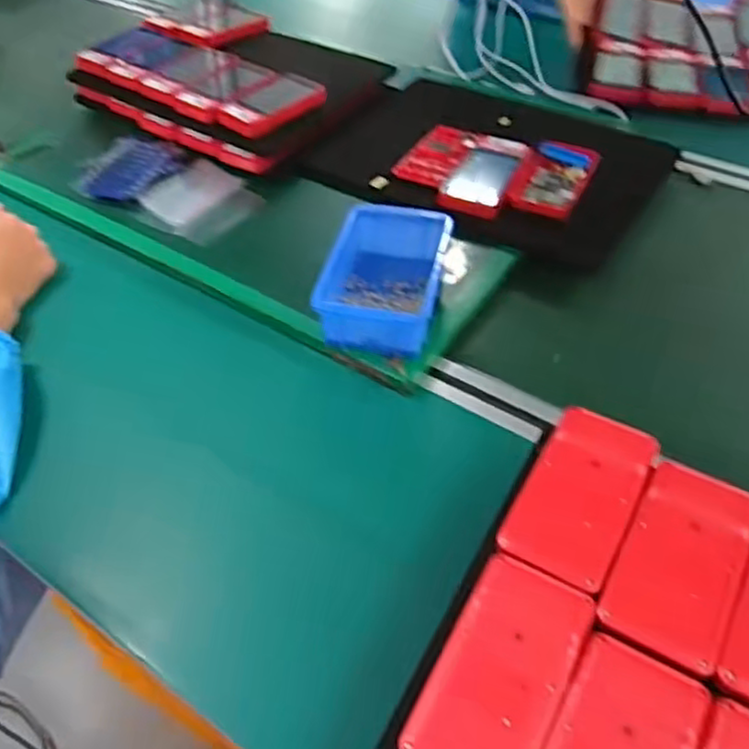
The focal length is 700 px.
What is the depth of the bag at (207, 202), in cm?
77.1
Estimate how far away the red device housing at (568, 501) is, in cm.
42.6
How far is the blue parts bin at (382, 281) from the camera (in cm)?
62.3
